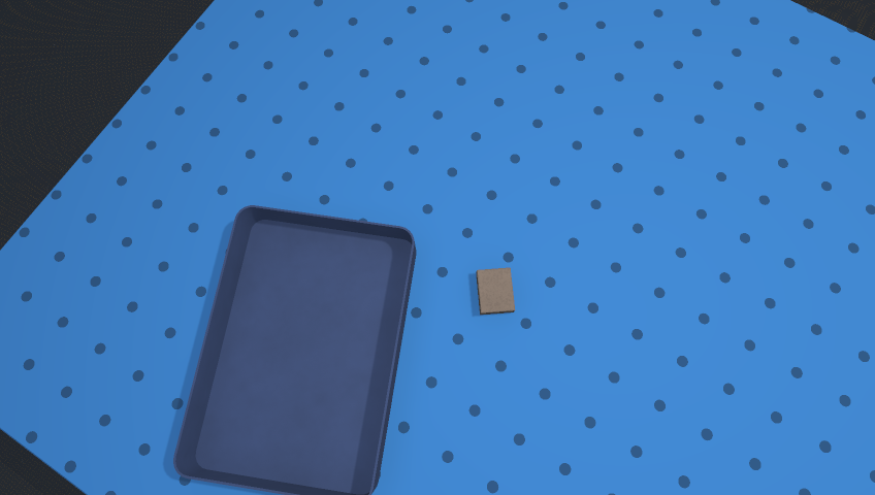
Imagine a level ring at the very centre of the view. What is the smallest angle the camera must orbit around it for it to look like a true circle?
15 deg.

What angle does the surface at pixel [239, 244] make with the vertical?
0 deg.

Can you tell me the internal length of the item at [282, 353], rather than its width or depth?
30 centimeters.

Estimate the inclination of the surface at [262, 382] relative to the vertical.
90 deg.

